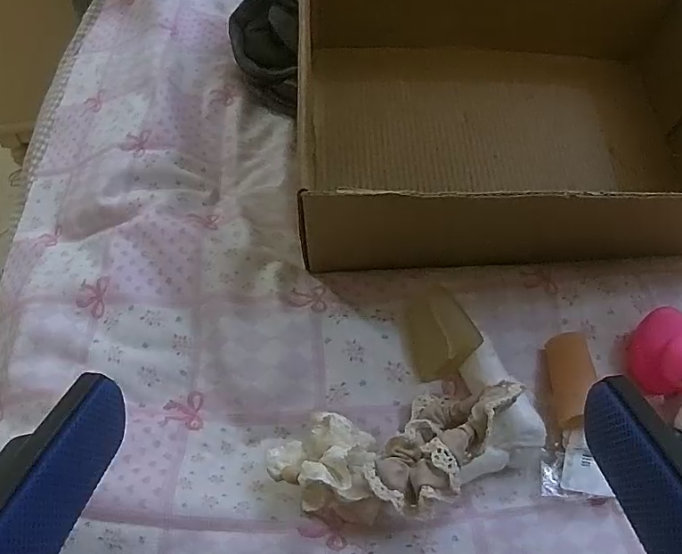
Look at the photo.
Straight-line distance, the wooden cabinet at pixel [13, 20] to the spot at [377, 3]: 0.760m.
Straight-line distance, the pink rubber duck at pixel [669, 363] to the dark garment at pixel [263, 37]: 0.363m.
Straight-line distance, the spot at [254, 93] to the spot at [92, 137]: 0.134m.
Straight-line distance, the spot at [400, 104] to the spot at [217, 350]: 0.211m.
